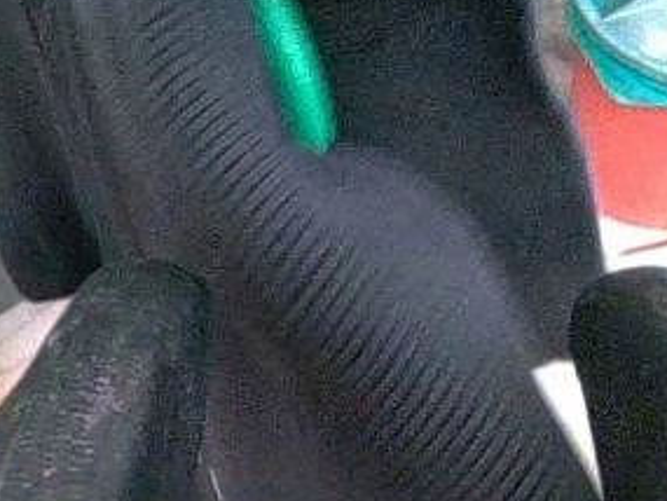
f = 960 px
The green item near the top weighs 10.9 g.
### What margin of depth does point [289, 160] have over point [73, 457]?
3.1 centimeters.

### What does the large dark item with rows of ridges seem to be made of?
It seems to be made of gathered or ribbed fabric.

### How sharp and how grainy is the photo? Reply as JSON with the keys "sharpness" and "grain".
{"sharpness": "soft", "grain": "noticeable"}

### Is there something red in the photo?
Yes, there is something red at the right side.

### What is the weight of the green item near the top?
The green item weighs 10.9 g.

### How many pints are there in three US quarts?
There are six US pints in three US quarts.

